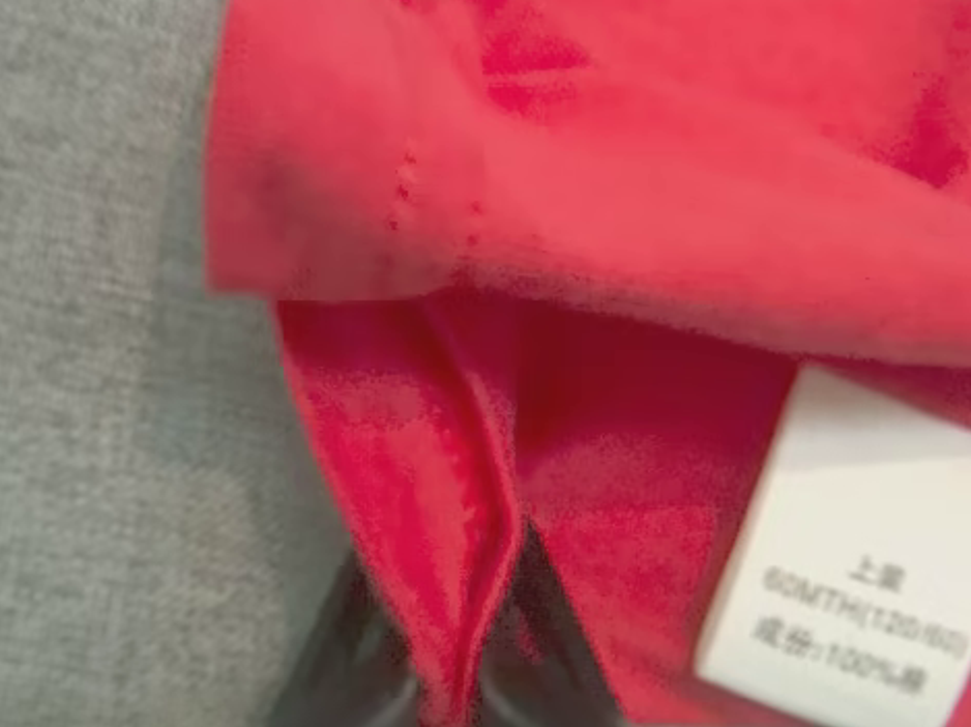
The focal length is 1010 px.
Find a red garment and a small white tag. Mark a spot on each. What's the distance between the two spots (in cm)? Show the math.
Red garment: at (733, 56), depth ≈ 13.5 cm
Small white tag: at (889, 508), depth ≈ 9.7 cm
Gap in the image plane ≈ 6.0 cm
Depth gap = 13.5 − 9.7 = 3.8 cm
Total distance = √(gap in the image plane² + depth gap²) = √(6.0² + 3.8²) = 7.1 cm
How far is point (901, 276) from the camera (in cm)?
8.9
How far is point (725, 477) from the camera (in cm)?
10.4
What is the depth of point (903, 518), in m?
0.10
